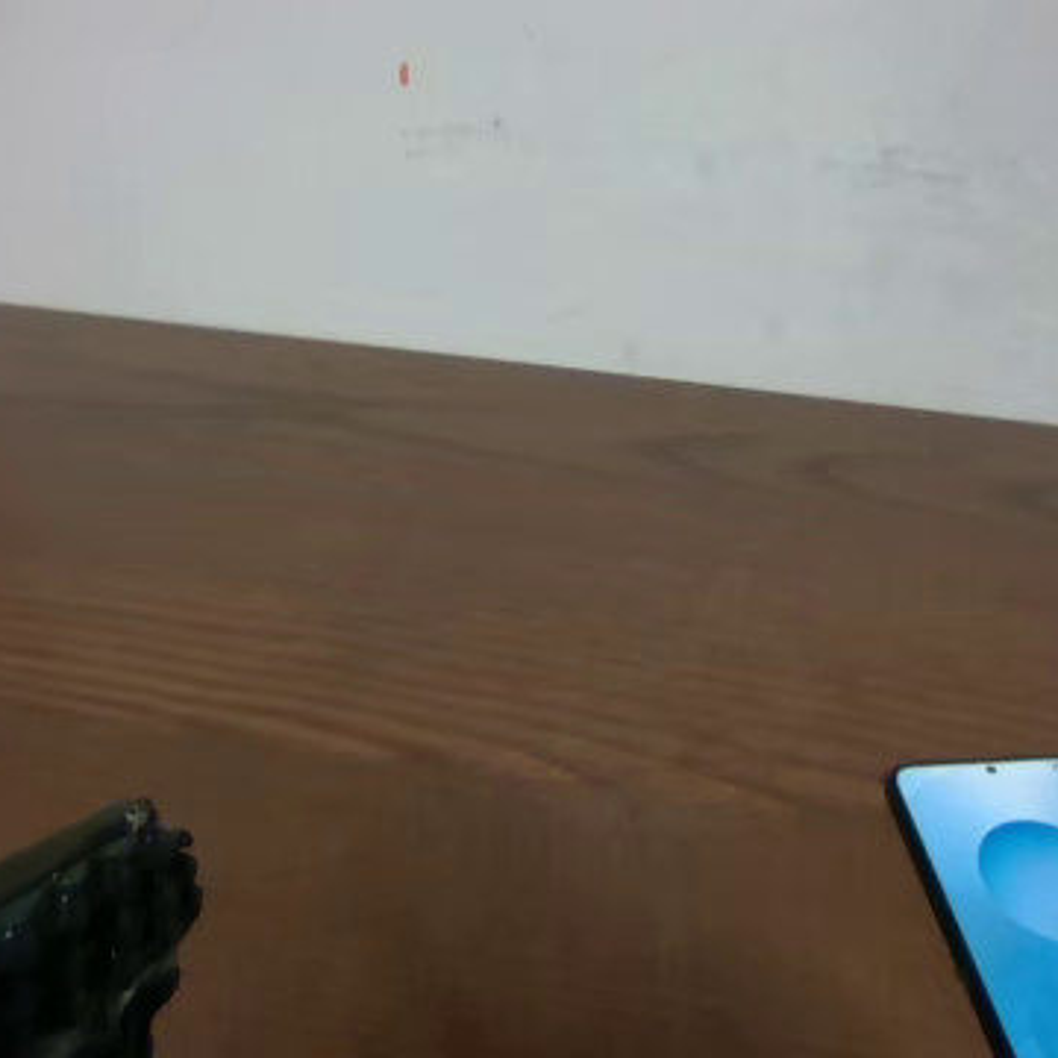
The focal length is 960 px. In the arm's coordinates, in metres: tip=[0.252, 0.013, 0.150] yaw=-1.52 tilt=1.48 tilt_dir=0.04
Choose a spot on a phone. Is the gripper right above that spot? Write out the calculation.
Phone: pixel (997, 818)
Going straight down, the gripper lands: below the picture
Gap right in the picture ≈ 0.127 m
Gap up in the picture ≈ 0.152 m
Picture right, in the arm's axes = (cos(yaw), sin(yaw)) = (cos(-1.52), sin(-1.52)) = (0.051, -0.999)
Picture up, in the arm's axes = (-sin(yaw), cos(yaw)) = (0.999, 0.051)
Move = gap right · picture right + gap up · picture up = 0.127 · (0.051, -0.999) + 0.152 · (0.999, 0.051) = (0.158, -0.119) m
New position = tip + move = (0.252, 0.013) + (0.158, -0.119) = (0.410, -0.106) m
Distance to move = √(0.158² + (-0.119)²) = 0.198 m
Lined up (within 0.02 m)? 0.198 ≥ 0.02, so no
